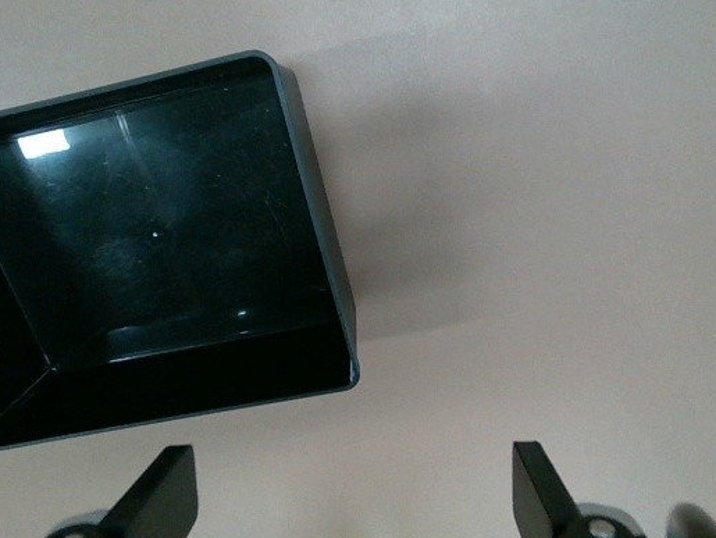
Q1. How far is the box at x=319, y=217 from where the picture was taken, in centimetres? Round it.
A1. 37 centimetres

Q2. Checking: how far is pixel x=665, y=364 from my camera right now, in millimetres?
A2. 480 millimetres

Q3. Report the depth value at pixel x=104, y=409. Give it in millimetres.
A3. 453 millimetres

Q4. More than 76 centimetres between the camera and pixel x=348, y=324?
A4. no

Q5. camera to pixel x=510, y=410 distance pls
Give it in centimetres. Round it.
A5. 51 centimetres

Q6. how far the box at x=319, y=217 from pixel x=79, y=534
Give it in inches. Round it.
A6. 11 inches

